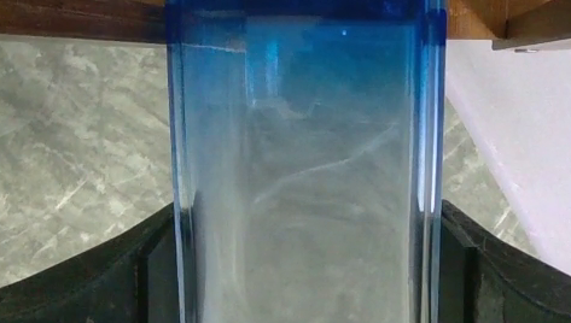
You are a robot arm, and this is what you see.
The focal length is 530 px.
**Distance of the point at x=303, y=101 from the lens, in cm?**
10.4 centimetres

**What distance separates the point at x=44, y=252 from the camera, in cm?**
24.0 centimetres

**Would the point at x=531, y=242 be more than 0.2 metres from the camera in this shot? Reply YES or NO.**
YES

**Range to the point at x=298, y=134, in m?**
0.106 metres

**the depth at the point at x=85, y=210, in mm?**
247 millimetres

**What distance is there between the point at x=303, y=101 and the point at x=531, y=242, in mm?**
455 millimetres

